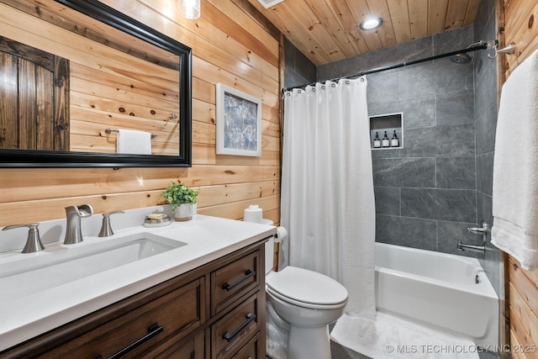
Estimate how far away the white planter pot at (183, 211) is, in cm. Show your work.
Edge pixels: (174, 212), (193, 212)
True size: about 9.9 cm
Size in the image = 193 - 174 = 19 px
Focal length: about 240 px
Distance = focal length * true size / size in the image = 240 * 9.9 / 19 = 125.1 cm
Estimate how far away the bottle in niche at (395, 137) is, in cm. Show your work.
Edge pixels: (394, 130), (395, 147)
True size: about 17.6 cm
Size in the image = sqrt((395 - 394)^2 + (147 - 130)^2) = 17 px
Distance = focal length * true size / size in the image = 240 * 17.6 / 17 = 248.5 cm
